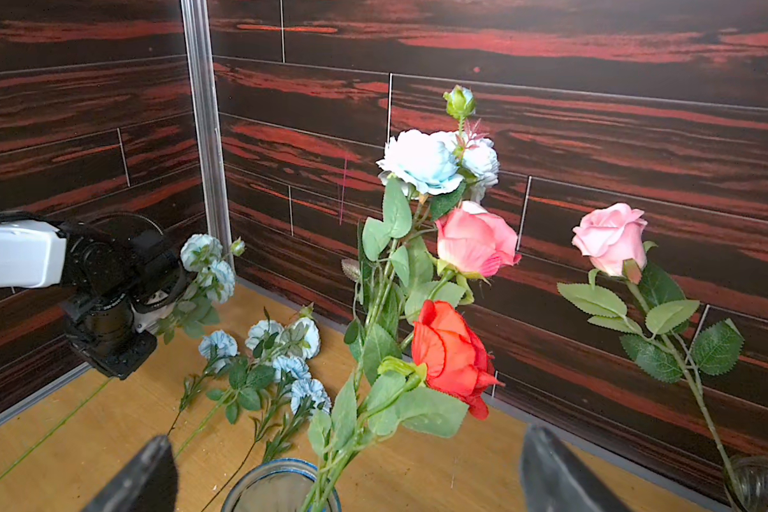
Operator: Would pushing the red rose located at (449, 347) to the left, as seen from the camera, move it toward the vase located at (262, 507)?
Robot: Yes
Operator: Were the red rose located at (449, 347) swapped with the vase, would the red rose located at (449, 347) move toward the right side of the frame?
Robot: No
